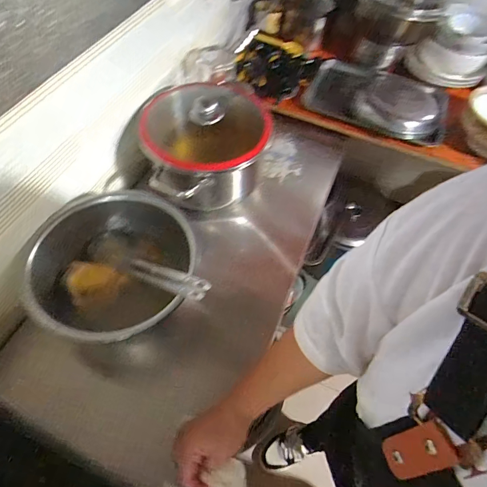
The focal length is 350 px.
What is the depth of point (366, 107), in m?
0.871
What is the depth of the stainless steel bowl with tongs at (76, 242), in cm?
57.7
